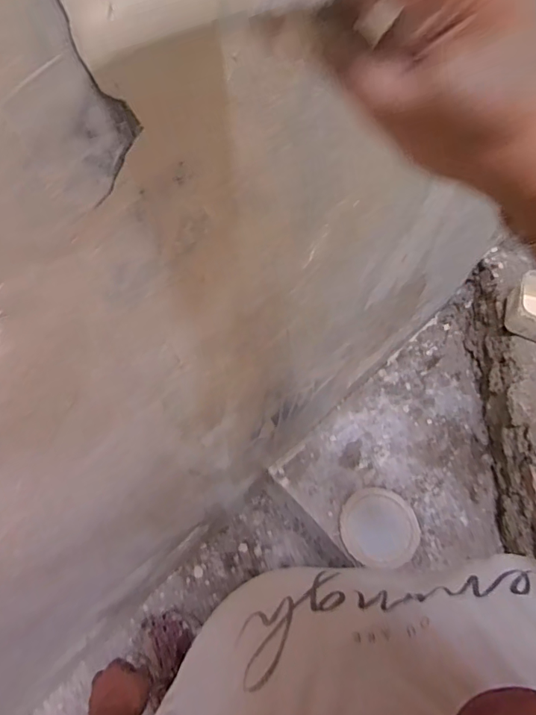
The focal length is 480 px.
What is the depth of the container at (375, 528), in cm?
107.3
